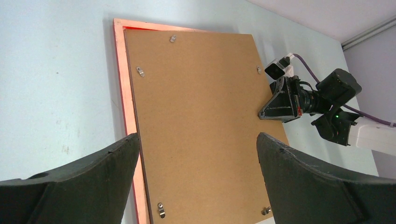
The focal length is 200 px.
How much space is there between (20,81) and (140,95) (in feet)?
0.58

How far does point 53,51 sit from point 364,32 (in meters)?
1.05

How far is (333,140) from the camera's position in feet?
1.50

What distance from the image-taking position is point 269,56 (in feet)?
1.96

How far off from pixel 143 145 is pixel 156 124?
0.144 ft

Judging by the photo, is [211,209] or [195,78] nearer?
[211,209]

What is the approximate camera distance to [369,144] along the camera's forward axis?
40.9 cm

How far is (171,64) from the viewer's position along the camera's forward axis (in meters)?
0.41

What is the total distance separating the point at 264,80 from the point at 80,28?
1.307ft

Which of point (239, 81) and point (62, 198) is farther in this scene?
point (239, 81)

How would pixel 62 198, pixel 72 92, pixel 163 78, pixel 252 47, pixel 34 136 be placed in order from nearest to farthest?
pixel 62 198 < pixel 34 136 < pixel 72 92 < pixel 163 78 < pixel 252 47

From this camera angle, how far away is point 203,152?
0.37 meters

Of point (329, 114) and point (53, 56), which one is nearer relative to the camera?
point (53, 56)

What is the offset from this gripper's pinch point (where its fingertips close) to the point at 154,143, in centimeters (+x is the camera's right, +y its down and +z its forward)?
(-7.5, 3.5, 19.4)

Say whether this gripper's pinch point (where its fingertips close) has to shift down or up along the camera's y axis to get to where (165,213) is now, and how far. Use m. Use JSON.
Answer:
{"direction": "down", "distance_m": 0.141}

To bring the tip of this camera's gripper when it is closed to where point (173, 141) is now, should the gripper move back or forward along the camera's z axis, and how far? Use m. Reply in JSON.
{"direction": "forward", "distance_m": 0.208}

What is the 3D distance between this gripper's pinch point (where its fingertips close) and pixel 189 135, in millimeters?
225

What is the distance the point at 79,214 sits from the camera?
7.6 centimetres

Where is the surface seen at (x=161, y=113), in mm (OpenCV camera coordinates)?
(-71, 1, 368)

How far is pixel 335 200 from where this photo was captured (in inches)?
2.51

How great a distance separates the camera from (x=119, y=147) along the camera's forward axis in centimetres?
11.3

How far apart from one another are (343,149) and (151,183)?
62.8cm

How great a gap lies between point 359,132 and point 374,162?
43.4 centimetres

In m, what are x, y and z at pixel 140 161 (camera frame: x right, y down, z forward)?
(-0.097, 0.082, 0.331)

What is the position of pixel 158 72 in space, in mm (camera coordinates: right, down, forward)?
(-80, -77, 388)

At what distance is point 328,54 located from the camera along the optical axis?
771 mm

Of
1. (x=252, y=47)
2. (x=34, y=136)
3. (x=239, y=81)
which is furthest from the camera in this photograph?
(x=252, y=47)
